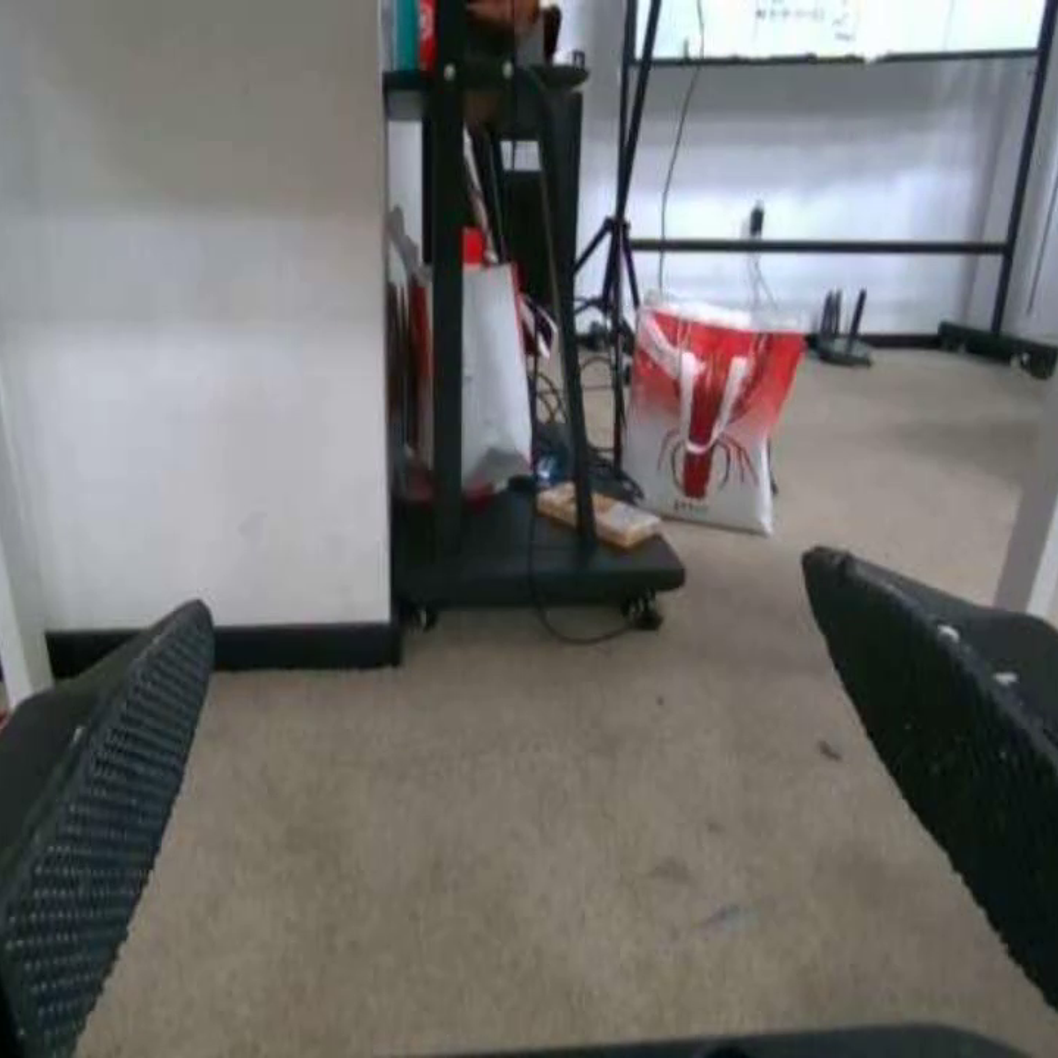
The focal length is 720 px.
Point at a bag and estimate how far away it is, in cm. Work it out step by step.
Location: (716, 369)
Opposite edges: (630, 399), (775, 425)
Span in the image = √((775 − 630)² + (425 − 399)²) = 147 px
Real span ≈ 25.4 cm
Distance from the camera = focal length × real span ÷ span in the image = 720 × 25.4 ÷ 147 = 124.4 cm
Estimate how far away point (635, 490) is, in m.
1.250
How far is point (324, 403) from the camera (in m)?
0.847
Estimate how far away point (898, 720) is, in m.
0.098
